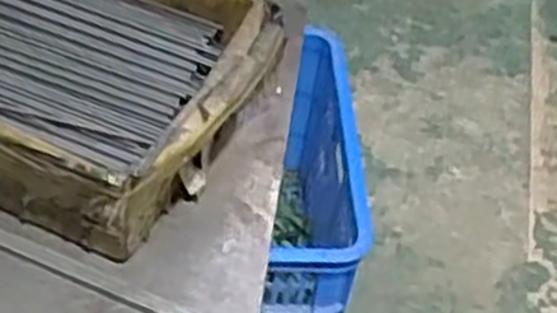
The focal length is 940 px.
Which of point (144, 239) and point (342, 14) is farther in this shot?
point (342, 14)

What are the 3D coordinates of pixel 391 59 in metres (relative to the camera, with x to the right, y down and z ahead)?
(0.205, -0.178, 1.717)

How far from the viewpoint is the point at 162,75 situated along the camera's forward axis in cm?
56.0

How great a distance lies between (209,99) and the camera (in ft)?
1.634

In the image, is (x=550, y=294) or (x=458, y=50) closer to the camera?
(x=550, y=294)

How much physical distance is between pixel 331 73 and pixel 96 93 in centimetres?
78.1

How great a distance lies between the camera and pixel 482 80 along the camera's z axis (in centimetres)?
171.2

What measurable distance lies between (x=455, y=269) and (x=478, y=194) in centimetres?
16.1

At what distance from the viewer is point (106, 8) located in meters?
0.582

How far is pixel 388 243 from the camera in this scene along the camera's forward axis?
144.0 cm

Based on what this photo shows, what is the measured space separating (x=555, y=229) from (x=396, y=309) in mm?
312

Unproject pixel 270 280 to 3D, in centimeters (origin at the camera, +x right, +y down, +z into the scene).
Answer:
(-1.0, 14.4, 110.3)

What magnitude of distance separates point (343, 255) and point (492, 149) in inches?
25.11

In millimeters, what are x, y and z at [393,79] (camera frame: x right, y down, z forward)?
(204, -137, 1676)

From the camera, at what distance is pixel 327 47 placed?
4.263 ft

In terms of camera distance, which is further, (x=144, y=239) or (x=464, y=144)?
(x=464, y=144)

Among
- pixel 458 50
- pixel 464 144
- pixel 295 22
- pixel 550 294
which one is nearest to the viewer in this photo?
pixel 295 22

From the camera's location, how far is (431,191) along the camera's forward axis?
1.514m

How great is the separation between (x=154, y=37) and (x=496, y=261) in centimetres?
98.5

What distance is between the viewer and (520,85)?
1.710m

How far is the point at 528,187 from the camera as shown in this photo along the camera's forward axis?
1.542 m

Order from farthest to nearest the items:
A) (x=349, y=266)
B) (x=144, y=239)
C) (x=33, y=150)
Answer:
(x=349, y=266), (x=144, y=239), (x=33, y=150)

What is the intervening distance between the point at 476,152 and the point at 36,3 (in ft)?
3.672
